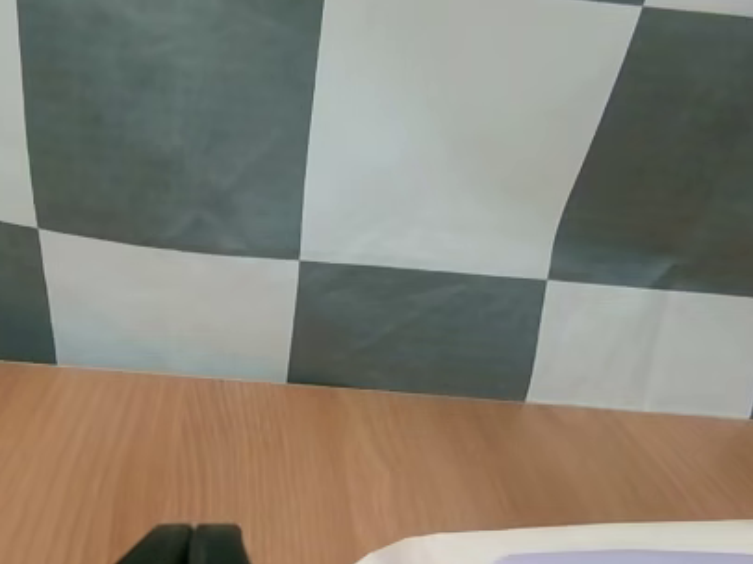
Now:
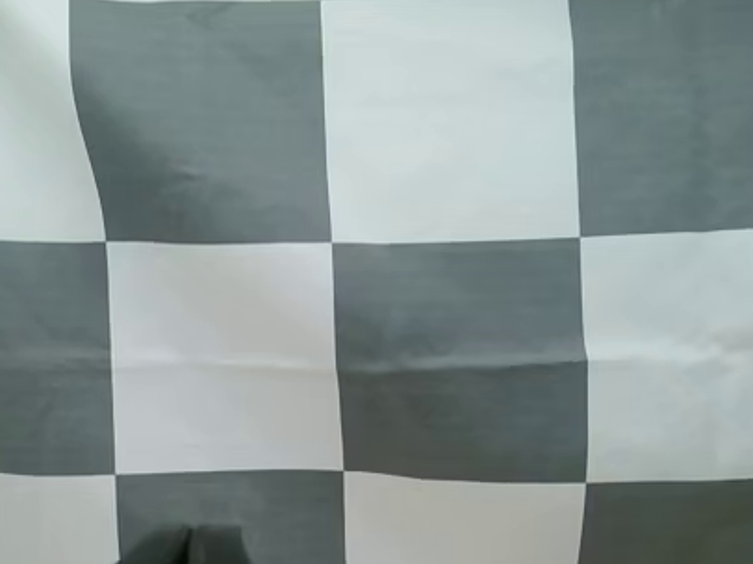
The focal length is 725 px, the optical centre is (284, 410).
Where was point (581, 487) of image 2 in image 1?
[634, 13]
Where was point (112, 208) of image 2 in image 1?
out of view
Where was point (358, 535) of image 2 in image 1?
[334, 60]
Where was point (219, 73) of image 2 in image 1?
out of view
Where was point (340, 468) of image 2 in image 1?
out of view
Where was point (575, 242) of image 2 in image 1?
out of view
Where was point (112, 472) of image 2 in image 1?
out of view
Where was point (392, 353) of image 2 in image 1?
out of view
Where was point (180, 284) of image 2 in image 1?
out of view
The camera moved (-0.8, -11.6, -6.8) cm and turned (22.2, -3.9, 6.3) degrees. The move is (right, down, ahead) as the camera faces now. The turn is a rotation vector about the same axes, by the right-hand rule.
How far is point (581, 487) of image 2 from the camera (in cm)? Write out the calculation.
In image 1: (634, 13)
Lens distortion: small
With the camera's turn undone = (634, 13) rotated by (-22.2, 3.9, -6.3) degrees = (620, 287)
Parallax in y = 287 - 487 = -200 px
Pixels from centre = 287 - 410 = -123 px
Depth = (focal length × move down - pixels from centre × move ahead) / parallax = (725 × (-11.6) - (-123) × (-6.8)) / (-200) = (-8410 - 836.4) / (-200) = -9246.4 / (-200) = 46.2 cm
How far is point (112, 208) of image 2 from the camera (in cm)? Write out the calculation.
In image 1: out of view, so can't triangulate
Depth by eye ≈ 45.9 cm
